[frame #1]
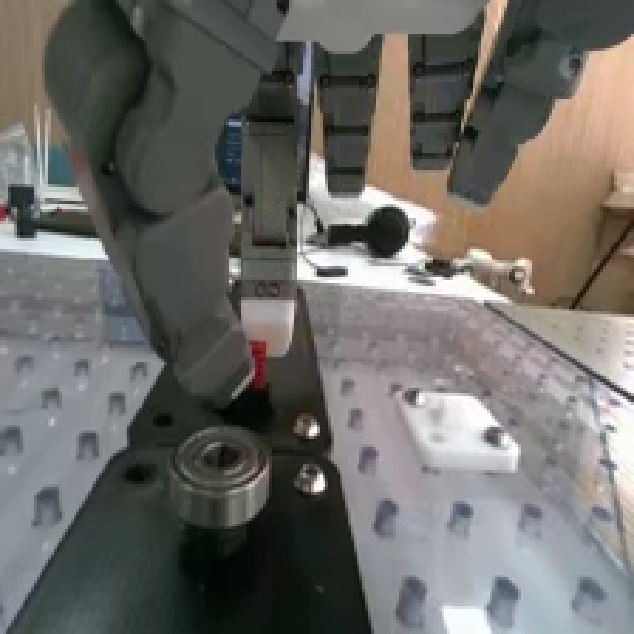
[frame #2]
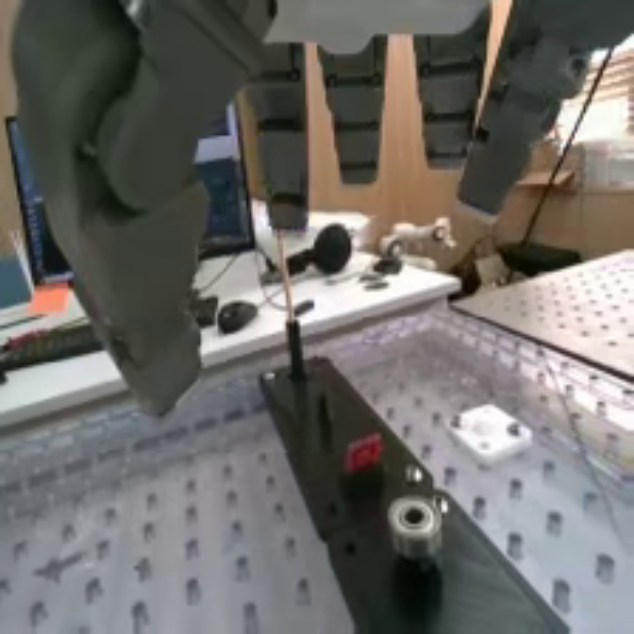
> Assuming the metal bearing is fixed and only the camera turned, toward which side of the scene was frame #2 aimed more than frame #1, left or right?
left
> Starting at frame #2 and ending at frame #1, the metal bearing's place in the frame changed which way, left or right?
left
